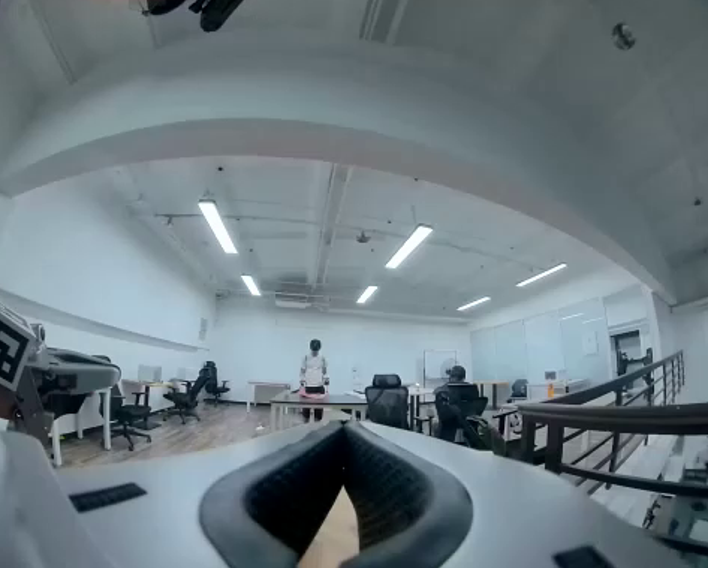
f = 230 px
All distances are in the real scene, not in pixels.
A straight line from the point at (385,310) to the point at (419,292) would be 44 in long.
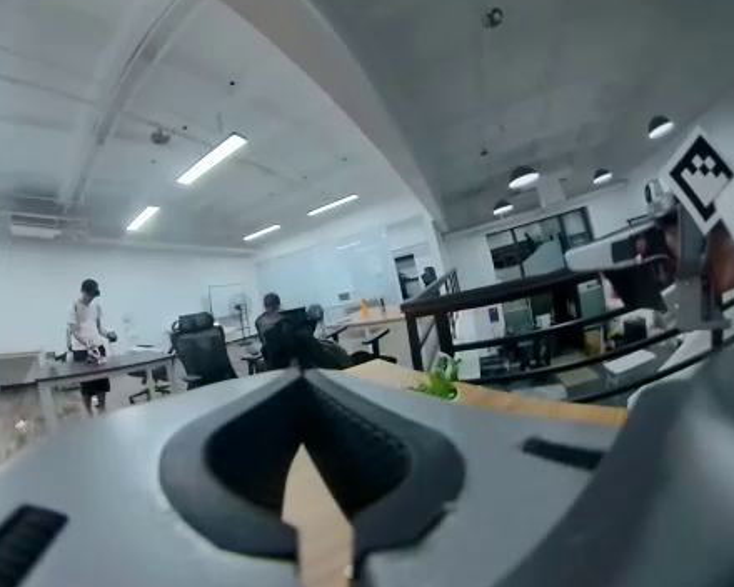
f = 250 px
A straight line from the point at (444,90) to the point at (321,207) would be 138 in long.
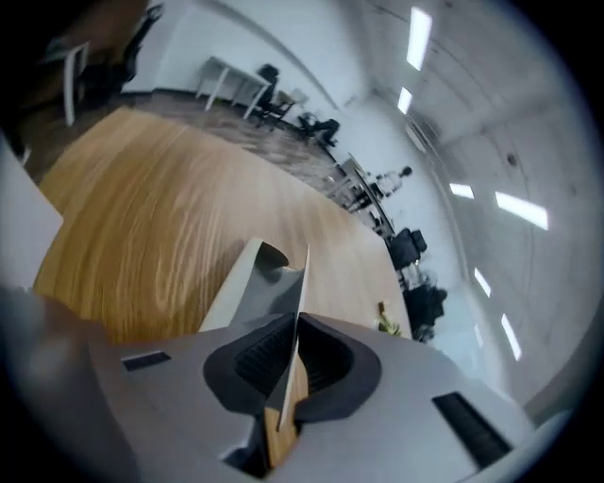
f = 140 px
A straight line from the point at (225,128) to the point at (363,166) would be 189 in long.
